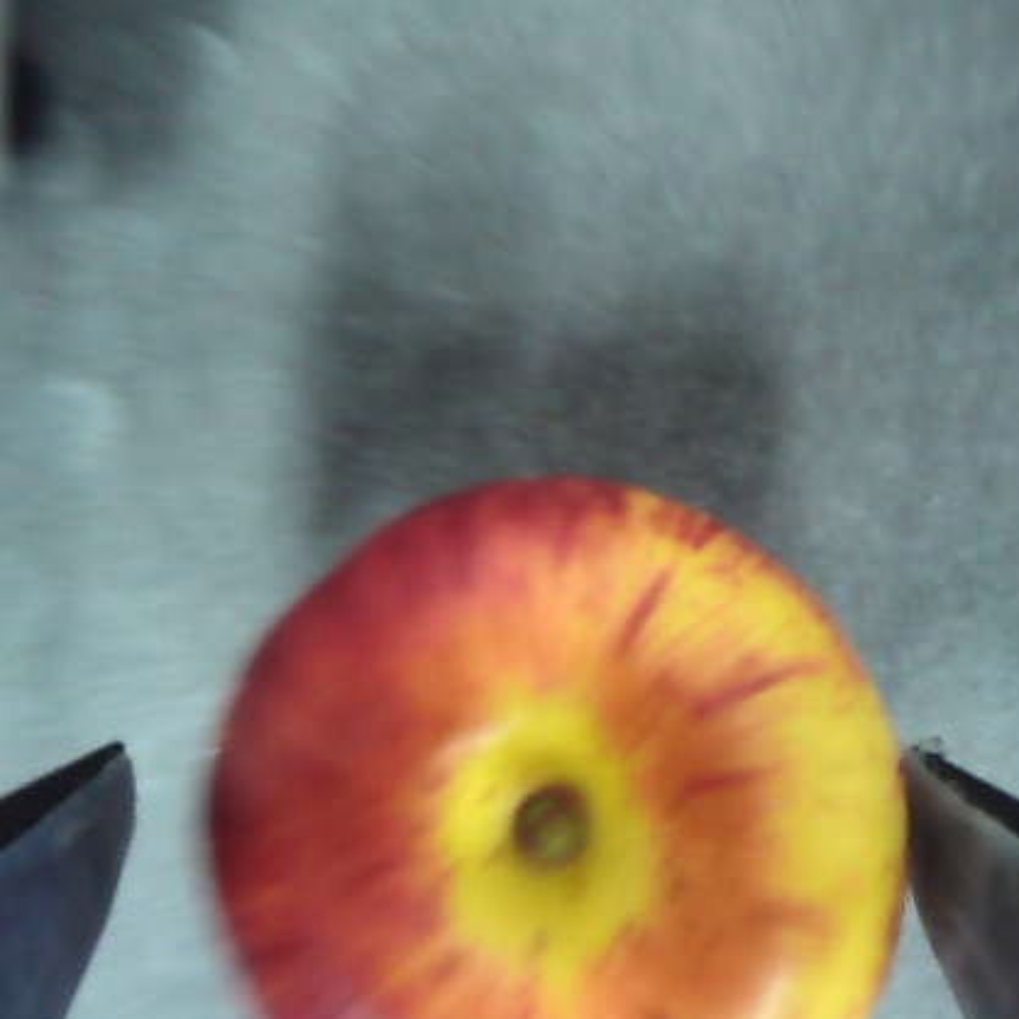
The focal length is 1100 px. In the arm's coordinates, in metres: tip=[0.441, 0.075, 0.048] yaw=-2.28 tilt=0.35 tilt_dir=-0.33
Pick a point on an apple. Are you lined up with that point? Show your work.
Apple: at (558, 834)
Going straight down, the gripper lands at: (526, 773)
Offset right in the image ≈ 0.006 m
Offset up in the image ≈ 0.001 m
Image right, in the arm's axes = (cos(yaw), sin(yaw)) = (cos(-2.28), sin(-2.28)) = (-0.651, -0.759)
Image up, in the arm's axes = (-sin(yaw), cos(yaw)) = (0.759, -0.651)
Move = offset right * image right + offset up * image up = 0.006 * (-0.651, -0.759) + 0.001 * (0.759, -0.651) = (-0.003, -0.005) m
Target = tip + move = (0.441, 0.075) + (-0.003, -0.005) = (0.438, 0.070) m
Distance to move = sqrt((-0.003)^2 + (-0.005)^2) = 0.006 m
Lined up (within 0.02 m)? 0.006 < 0.02, so yes
